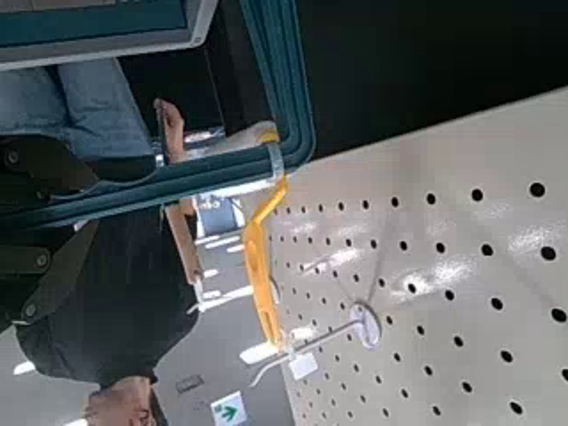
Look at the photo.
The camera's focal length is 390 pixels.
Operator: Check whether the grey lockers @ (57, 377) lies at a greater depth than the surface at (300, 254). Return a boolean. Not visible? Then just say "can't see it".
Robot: can't see it
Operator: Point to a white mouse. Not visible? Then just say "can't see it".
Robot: can't see it
Operator: Compute the depth of the handle @ (297, 89) in camera coordinates. Use cm. Round it. Spell it out. Not visible? Then just say "can't see it".
Robot: fifteen centimetres
Operator: Judge whether the surface at (453, 220) lies more than 50 centimetres away from the camera. Return a boolean.
Robot: false
